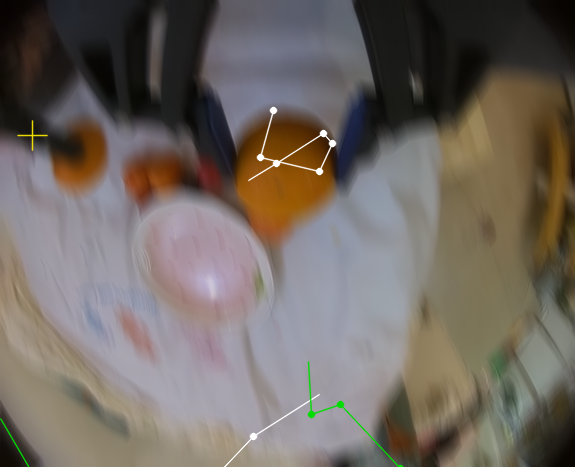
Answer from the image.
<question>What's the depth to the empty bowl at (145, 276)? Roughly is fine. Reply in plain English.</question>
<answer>Maybe 11 in.</answer>
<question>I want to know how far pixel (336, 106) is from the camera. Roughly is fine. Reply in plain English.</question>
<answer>About 7 in from the camera.</answer>
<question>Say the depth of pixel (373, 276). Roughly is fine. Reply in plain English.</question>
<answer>It's about 9 in away.</answer>
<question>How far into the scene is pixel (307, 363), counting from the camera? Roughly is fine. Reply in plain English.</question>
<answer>I'd say 12 in.</answer>
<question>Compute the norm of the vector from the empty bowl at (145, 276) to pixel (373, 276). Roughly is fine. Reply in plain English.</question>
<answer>Looks like 12 in.</answer>
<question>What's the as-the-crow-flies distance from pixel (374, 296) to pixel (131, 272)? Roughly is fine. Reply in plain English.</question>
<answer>It comes to 14 in.</answer>
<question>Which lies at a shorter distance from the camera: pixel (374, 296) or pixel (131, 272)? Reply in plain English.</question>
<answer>Pixel (374, 296).</answer>
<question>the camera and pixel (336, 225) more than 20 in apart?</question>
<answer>no</answer>
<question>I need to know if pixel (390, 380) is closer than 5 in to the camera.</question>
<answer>no</answer>
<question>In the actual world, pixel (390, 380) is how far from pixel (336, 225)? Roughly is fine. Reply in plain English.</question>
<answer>About 13 in, straight-line.</answer>
